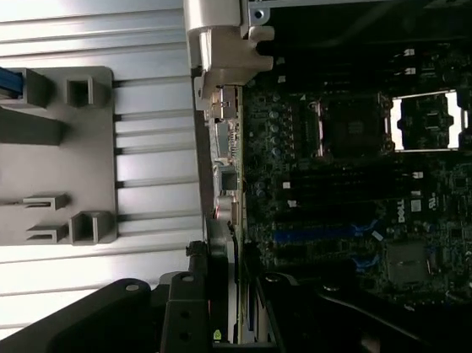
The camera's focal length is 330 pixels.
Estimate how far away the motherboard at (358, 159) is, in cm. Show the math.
Physical size ≈ 26.7 cm
Edge pixels: (358, 46), (358, 280)
Apparent size = 280 − 46 = 234 px
Depth = focal length × physical size / apparent size = 330 × 26.7 / 234 = 37.7 cm
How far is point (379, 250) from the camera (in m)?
0.38
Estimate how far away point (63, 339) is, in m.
0.08
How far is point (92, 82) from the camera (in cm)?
34.8
